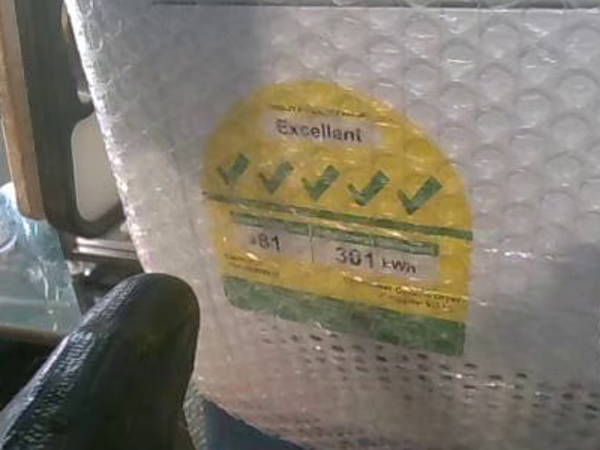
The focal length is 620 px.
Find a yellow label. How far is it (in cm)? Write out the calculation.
Position in the image: (339, 209)
Endpoints: (201, 175), (472, 237)
Size in pixels = sqrt((472 - 201)^2 + (237 - 175)^2) = 278 px
Real size ≈ 8.1 cm
Distance = focal length * real size / size in pixels = 620 * 8.1 / 278 = 18.1 cm
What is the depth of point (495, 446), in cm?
21.5
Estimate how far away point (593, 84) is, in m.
0.127
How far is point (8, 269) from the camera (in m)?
0.508
